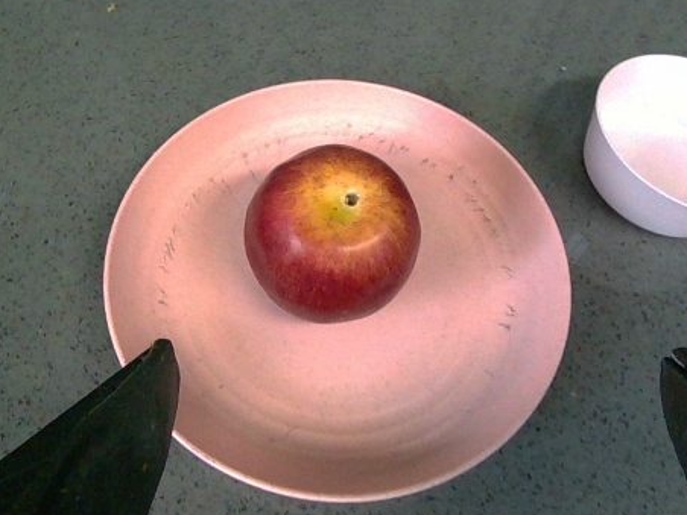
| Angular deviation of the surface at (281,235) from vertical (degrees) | 42 degrees |
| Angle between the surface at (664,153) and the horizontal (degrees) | 2 degrees |
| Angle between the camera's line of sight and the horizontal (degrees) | 60 degrees |
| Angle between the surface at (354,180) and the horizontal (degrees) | 6 degrees |
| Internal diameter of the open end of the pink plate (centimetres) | 21.2 centimeters |
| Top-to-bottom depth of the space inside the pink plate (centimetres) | 2.6 centimeters |
